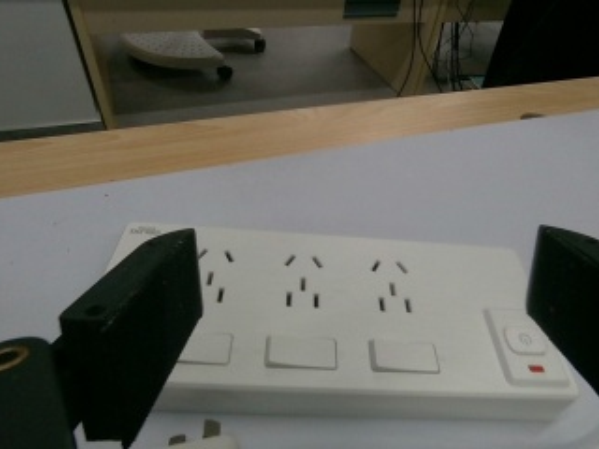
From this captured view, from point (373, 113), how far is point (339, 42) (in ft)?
6.208

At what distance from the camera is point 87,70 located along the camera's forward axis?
123.0 cm

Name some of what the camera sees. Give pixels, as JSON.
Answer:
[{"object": "white plug", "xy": [206, 440]}]

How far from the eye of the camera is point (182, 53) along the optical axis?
5.372 feet

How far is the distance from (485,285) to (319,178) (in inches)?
5.39

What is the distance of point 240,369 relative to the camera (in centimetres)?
16.4

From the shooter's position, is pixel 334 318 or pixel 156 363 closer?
pixel 156 363

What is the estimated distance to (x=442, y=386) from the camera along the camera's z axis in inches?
6.45

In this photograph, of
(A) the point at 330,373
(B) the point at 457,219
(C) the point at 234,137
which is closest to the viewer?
(A) the point at 330,373

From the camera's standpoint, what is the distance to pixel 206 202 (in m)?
0.266

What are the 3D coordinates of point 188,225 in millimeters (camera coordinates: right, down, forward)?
(-67, 1, 251)

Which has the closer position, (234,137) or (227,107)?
(234,137)

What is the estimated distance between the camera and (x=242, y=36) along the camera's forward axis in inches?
76.19

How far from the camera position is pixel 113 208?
256 millimetres

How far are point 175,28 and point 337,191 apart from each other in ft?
3.853

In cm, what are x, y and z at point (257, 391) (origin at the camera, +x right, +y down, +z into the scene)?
(-1.6, 6.6, 16.1)

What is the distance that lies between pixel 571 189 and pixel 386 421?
24.9 cm

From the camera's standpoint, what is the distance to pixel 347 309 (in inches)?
7.36
